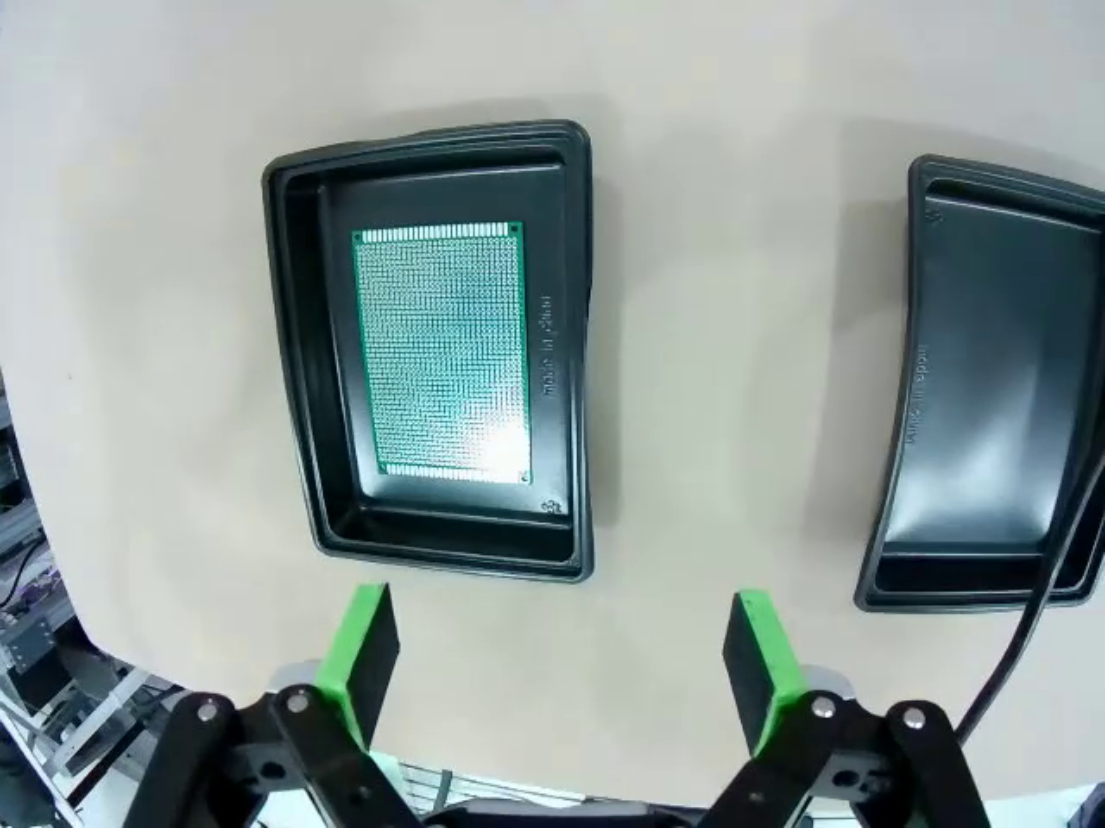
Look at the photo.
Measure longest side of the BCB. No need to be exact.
118mm.
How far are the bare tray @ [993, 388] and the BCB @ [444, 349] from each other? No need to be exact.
250mm.
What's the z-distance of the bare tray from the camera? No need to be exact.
226mm.
